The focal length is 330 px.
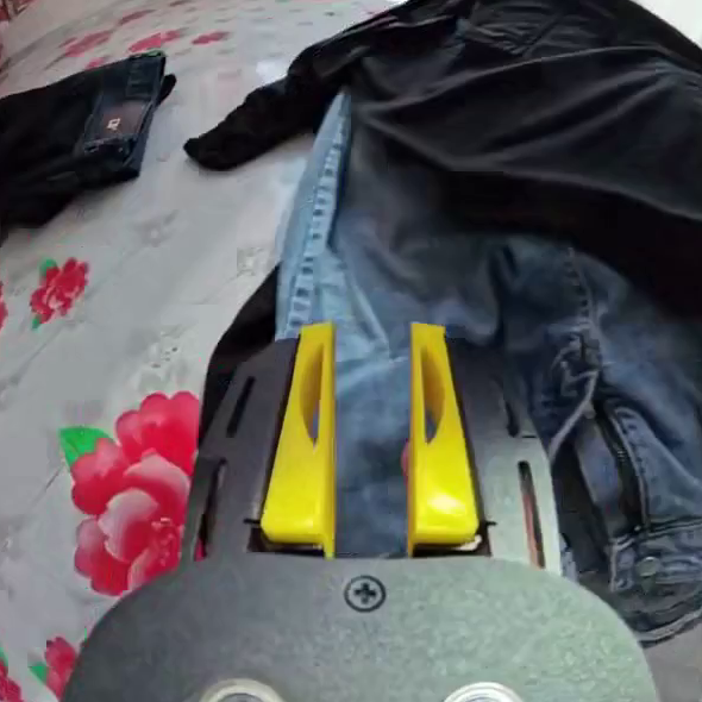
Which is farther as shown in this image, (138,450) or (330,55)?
(330,55)

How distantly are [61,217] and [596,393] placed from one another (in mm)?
610

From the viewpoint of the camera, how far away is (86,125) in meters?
0.301

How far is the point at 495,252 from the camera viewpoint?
23.9cm

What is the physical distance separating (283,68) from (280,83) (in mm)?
230

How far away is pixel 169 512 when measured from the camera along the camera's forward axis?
9.11 inches

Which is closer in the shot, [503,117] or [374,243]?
[503,117]

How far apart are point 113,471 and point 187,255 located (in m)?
0.224

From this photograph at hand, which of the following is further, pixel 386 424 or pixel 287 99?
pixel 287 99

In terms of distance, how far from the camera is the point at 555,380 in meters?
0.210

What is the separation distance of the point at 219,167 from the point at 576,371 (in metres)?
0.435

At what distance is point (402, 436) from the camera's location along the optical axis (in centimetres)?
22.7

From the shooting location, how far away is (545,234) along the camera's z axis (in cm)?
21.9

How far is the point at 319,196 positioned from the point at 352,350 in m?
0.153

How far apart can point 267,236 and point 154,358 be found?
169 mm

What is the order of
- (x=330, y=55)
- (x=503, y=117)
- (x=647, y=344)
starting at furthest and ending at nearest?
(x=330, y=55) > (x=503, y=117) > (x=647, y=344)

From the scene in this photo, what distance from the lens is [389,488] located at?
0.225 meters

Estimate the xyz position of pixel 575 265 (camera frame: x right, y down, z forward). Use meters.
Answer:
(0.157, -0.058, 0.197)

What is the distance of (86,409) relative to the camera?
251 mm

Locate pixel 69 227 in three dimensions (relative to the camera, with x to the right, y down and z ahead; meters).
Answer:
(-0.366, -0.155, 0.322)

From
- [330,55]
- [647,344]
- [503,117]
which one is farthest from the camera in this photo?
[330,55]

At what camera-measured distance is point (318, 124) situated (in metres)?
0.388

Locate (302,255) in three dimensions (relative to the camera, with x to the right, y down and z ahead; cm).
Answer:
(-4.2, -8.3, 27.9)
